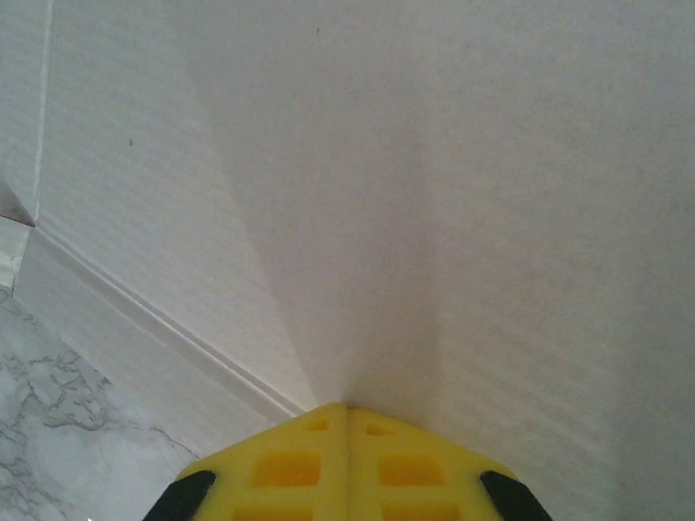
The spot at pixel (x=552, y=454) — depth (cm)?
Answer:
7.6 cm from the camera.
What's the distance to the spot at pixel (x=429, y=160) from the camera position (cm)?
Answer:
Depth: 7.7 cm.
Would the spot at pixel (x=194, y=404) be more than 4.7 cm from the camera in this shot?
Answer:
yes
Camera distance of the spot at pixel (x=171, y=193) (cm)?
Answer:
10.7 cm or so.
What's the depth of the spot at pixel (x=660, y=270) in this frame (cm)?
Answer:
Roughly 6.4 cm from the viewpoint.
